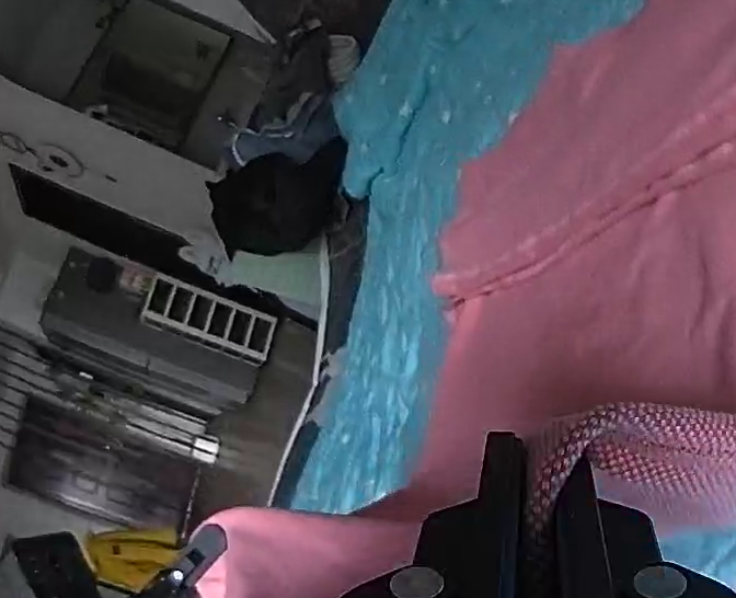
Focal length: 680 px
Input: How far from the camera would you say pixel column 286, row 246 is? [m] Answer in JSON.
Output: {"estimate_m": 1.48}
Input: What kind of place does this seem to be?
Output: It looks like an indoor room in a home, with furniture and cloth items around.
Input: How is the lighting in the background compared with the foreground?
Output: The background is dimmer, while the fabric in the foreground is more brightly lit.
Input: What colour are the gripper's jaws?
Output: Black
